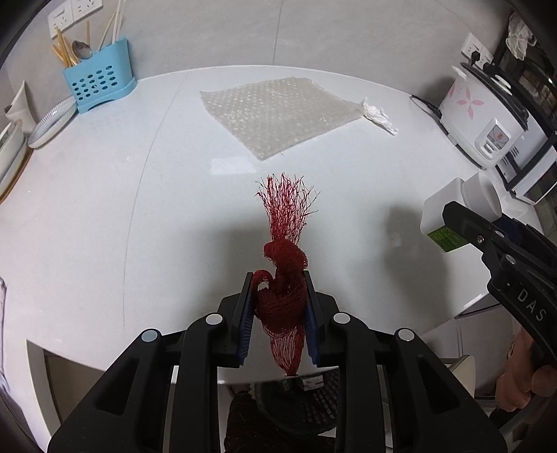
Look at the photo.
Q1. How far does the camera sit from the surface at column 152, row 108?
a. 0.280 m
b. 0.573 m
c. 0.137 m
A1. a. 0.280 m

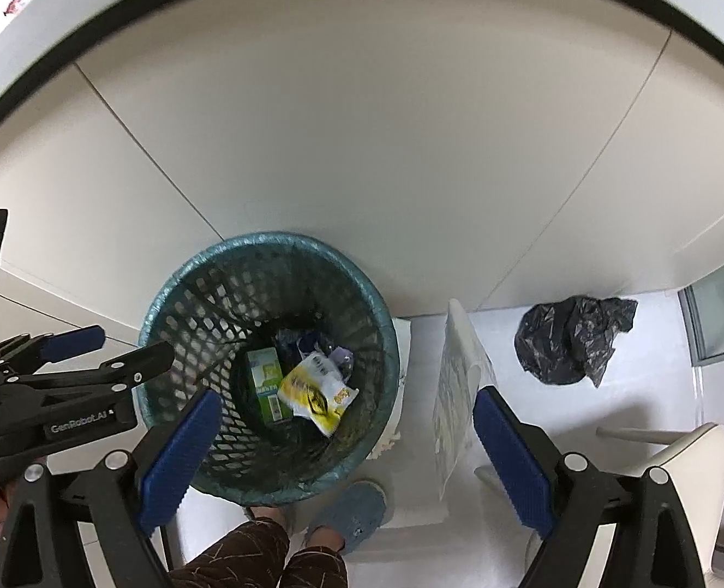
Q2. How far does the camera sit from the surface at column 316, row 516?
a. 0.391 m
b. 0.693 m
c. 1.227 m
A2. b. 0.693 m

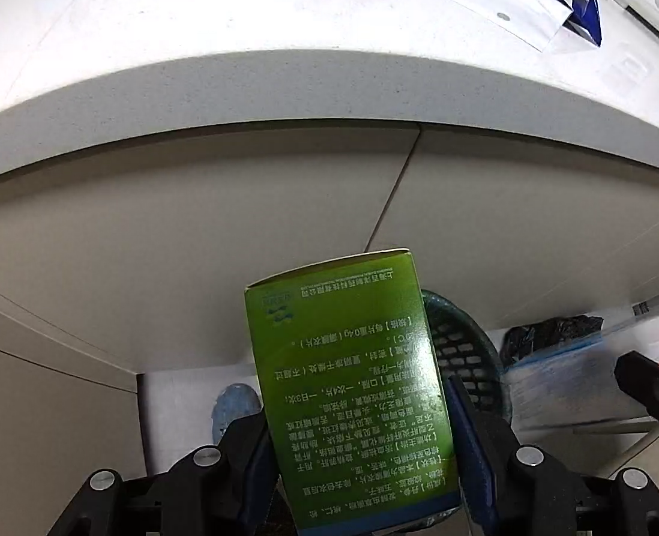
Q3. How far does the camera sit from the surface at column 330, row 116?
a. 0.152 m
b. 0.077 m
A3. a. 0.152 m

